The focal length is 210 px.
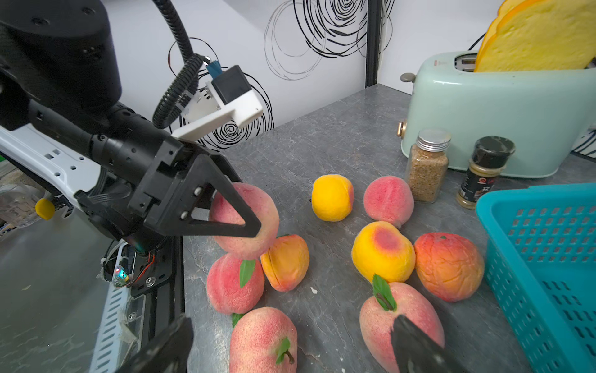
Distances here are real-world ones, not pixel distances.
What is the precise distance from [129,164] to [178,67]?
48.3cm

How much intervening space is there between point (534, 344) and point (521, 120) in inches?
10.56

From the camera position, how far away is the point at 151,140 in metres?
0.183

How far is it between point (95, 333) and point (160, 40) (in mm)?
573

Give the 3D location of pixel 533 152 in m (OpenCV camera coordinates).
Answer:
(0.367, -0.047, 0.315)

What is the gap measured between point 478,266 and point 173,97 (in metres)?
0.340

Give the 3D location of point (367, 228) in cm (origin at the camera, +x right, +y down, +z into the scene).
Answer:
(10.3, 5.4, 28.1)

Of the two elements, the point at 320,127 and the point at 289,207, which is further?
the point at 320,127

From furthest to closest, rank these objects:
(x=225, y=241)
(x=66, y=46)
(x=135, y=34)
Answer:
(x=135, y=34) > (x=225, y=241) > (x=66, y=46)

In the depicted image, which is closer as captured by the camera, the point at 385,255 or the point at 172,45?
the point at 385,255

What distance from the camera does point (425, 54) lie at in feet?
1.955

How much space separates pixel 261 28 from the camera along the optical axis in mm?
576

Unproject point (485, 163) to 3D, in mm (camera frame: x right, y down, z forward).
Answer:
(270, -29, 288)

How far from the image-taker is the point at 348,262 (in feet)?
1.052

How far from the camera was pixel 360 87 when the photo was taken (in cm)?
79.2

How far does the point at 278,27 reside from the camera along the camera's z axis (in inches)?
23.19

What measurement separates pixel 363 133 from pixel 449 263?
38.2 cm

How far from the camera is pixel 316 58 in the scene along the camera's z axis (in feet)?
2.218

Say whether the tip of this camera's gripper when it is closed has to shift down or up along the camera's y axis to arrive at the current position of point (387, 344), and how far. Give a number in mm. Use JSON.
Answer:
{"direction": "down", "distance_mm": 88}

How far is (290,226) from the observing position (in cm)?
39.1

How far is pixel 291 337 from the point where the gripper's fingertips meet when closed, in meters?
0.171

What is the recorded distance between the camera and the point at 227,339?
0.282m

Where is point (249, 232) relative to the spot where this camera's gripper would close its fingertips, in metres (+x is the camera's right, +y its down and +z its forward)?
(-0.039, -0.010, 0.096)

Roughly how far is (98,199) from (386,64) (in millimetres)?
848

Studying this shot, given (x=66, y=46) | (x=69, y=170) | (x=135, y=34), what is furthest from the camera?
(x=135, y=34)

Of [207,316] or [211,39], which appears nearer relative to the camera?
[207,316]

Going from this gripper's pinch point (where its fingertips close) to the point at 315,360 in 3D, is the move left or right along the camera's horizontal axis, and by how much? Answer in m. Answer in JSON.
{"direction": "right", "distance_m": 0.028}
